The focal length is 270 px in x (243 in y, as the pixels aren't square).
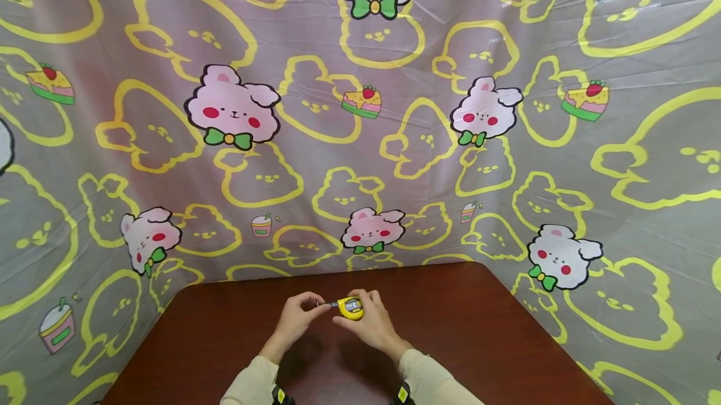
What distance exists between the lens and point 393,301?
2.688 ft

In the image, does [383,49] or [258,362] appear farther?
[383,49]

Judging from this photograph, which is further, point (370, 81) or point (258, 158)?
point (258, 158)

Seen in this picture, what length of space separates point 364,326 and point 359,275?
38.5 cm

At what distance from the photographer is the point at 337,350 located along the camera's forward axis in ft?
2.099

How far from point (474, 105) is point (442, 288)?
0.607m

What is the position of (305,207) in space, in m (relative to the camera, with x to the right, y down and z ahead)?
(-0.151, 0.015, 0.724)

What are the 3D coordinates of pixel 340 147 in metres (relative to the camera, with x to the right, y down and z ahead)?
(-0.050, -0.151, 0.647)

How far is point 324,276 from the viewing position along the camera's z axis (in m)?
0.904

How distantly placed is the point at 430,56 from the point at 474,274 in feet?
2.427

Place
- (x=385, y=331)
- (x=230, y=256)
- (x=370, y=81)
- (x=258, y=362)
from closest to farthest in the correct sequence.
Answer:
(x=258, y=362)
(x=385, y=331)
(x=370, y=81)
(x=230, y=256)

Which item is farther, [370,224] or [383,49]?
[370,224]

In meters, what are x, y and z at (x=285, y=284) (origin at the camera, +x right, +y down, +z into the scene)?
(-0.248, 0.301, 0.877)

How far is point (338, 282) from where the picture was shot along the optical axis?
897 millimetres

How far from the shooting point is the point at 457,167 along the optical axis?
73.4 cm

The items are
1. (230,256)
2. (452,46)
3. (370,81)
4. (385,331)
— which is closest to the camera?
(385,331)

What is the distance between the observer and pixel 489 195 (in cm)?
82.3

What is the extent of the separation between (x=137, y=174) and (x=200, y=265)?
0.330m

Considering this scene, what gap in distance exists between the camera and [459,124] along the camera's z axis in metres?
0.693

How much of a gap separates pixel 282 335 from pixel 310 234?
325 millimetres

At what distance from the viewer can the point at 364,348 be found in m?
0.665

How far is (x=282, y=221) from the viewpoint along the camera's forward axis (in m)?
0.747

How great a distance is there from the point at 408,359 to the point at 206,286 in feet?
2.273
